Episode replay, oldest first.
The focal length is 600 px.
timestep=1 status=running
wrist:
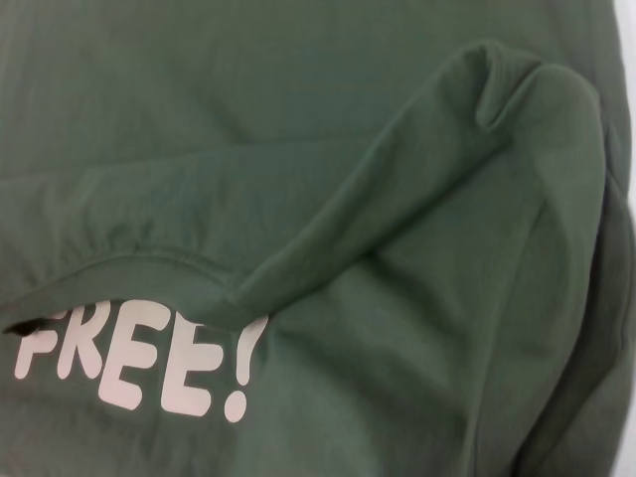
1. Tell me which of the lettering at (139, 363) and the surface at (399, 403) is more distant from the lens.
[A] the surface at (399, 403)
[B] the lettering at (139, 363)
B
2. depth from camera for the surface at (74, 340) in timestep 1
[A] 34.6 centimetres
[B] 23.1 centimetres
A
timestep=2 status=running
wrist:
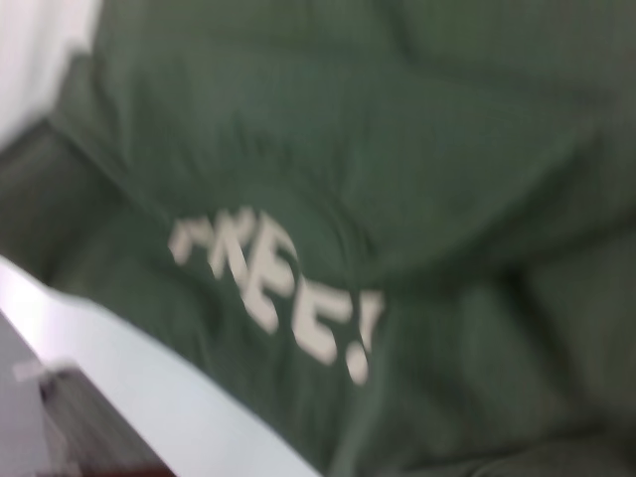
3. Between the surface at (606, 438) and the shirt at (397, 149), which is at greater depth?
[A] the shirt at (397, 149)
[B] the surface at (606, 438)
A
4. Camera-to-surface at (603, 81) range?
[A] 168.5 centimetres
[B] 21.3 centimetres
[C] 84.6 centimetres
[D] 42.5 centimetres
B
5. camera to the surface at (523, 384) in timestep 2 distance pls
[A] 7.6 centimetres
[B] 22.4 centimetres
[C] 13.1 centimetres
B
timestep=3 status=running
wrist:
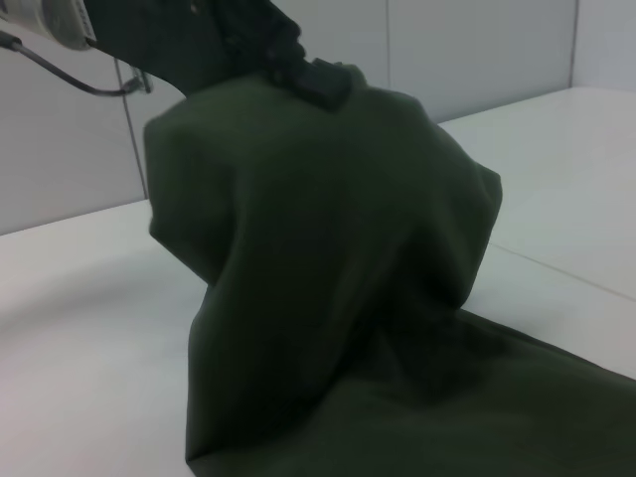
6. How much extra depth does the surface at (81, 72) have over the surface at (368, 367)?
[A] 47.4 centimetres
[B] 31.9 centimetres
B
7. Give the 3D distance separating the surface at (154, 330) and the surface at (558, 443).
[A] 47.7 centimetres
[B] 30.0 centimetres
B
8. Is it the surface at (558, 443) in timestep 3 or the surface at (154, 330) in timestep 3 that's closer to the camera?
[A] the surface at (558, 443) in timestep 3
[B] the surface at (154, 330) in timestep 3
A
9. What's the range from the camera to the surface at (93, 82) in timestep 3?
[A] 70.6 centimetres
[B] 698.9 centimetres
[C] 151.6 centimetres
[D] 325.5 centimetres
A
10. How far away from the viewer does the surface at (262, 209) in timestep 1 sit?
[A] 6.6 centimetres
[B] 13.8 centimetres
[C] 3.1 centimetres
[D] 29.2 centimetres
D
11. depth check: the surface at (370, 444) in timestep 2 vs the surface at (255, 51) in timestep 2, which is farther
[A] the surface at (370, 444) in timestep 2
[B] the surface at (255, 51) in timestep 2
B
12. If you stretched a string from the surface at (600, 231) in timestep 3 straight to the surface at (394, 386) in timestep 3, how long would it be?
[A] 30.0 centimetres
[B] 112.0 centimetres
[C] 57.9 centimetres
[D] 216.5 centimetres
A
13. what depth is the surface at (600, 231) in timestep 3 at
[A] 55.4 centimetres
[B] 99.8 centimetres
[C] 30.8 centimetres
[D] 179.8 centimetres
A
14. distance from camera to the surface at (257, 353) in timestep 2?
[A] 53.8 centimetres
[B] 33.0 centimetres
B
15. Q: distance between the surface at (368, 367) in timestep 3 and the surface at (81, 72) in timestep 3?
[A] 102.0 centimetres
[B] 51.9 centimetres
B
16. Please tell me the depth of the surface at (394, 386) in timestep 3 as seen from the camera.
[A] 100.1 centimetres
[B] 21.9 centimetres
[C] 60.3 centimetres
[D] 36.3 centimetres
D
